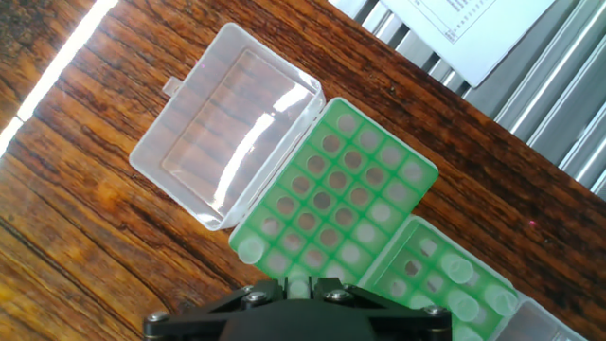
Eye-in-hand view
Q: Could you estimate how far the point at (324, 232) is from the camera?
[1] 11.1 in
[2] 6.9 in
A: 1
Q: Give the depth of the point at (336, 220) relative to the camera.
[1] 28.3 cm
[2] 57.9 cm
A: 1
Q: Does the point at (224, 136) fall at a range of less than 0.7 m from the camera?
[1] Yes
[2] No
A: 1
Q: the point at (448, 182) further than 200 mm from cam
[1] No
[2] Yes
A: 2
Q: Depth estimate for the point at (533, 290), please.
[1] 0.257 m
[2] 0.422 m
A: 2
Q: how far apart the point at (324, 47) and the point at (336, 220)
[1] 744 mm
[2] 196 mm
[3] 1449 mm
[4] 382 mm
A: 2
